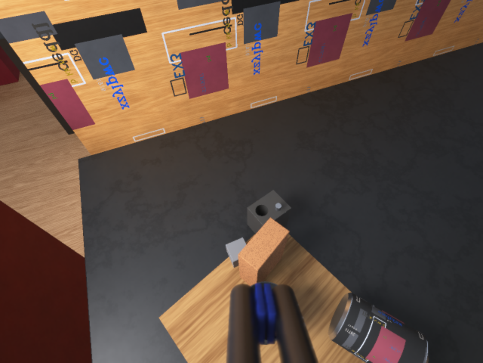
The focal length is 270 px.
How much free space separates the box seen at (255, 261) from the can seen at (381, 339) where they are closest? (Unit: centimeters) 11
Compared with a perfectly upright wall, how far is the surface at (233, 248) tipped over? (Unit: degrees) 90
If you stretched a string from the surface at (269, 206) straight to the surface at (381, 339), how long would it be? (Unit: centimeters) 24
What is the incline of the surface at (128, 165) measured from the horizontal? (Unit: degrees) 0
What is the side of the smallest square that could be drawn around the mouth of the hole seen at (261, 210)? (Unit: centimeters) 2
